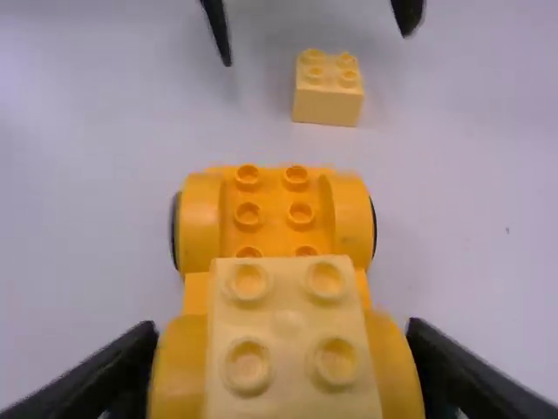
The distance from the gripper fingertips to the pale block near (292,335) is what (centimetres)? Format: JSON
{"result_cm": 3.0}
